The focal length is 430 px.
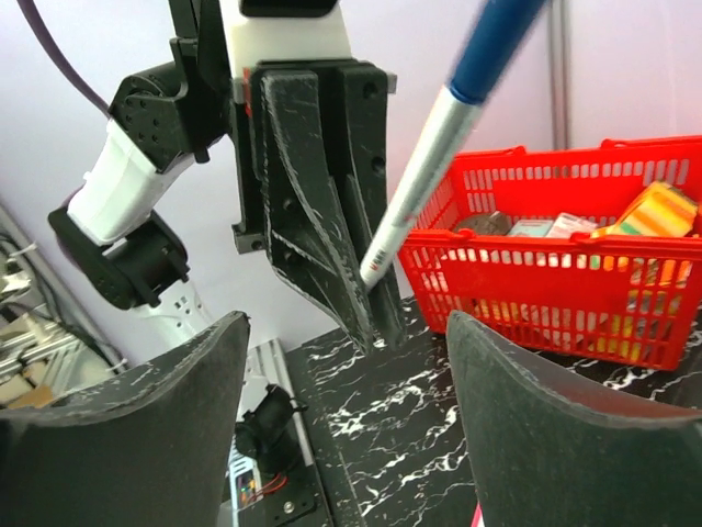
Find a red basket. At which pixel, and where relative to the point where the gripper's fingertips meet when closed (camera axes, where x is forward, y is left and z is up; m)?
(550, 287), offset (0.448, -0.274, -0.007)

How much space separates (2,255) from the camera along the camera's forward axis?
65.4 centimetres

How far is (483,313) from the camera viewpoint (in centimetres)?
70.3

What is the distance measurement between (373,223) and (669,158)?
706mm

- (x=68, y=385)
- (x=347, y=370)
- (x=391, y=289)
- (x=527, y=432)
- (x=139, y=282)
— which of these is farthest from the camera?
(x=68, y=385)

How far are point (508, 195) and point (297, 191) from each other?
747 mm

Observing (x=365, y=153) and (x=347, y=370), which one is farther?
(x=347, y=370)

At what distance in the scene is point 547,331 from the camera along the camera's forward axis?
0.66m

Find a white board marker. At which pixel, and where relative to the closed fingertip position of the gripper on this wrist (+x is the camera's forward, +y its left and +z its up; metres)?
(422, 186), offset (-0.027, -0.021, 0.043)

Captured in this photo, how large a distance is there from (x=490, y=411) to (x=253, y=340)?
0.84m

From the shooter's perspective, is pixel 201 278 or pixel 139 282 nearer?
pixel 139 282

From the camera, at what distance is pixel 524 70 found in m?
0.84

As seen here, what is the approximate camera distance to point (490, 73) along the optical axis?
0.09 metres

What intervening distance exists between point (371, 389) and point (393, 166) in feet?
1.39

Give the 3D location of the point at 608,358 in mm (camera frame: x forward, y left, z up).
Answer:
(637, -378, -135)

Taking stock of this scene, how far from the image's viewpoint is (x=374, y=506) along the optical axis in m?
0.56

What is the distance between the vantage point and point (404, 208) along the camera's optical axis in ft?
0.43

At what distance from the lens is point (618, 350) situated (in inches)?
24.41

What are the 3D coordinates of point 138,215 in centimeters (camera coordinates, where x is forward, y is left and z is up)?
(39.4, 20.0, 4.8)
